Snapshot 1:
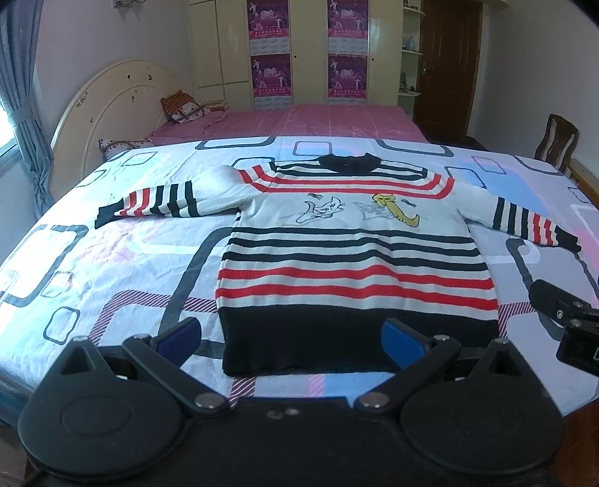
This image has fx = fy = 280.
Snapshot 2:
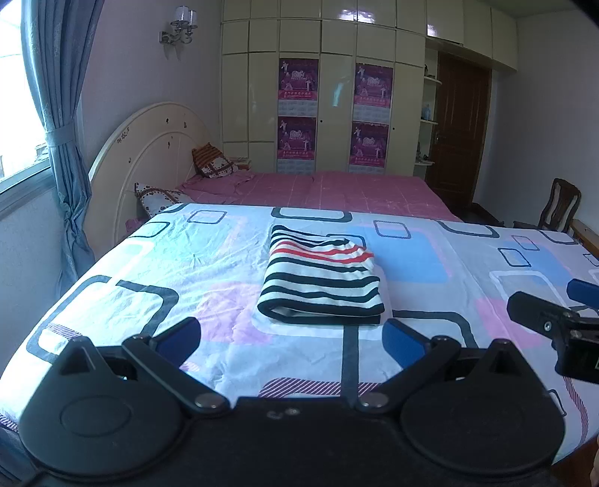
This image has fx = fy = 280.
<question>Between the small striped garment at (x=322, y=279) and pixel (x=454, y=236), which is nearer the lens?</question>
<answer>small striped garment at (x=322, y=279)</answer>
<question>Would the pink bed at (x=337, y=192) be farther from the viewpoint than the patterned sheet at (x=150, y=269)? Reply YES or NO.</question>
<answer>YES.</answer>
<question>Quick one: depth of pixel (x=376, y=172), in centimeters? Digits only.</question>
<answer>265.6</answer>
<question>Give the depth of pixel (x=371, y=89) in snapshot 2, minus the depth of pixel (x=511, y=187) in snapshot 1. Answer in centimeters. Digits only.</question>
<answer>166.9</answer>
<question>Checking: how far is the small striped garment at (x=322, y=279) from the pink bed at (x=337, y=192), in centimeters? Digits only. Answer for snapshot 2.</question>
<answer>133.9</answer>
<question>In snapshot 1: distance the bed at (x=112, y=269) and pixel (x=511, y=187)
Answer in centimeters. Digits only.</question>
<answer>92.2</answer>
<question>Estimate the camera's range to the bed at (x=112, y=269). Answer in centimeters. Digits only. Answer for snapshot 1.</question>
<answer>38.4</answer>
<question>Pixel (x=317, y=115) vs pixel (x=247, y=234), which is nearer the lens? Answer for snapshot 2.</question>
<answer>pixel (x=247, y=234)</answer>
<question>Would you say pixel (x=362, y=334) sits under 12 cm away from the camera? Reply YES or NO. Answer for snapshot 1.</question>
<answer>NO.</answer>
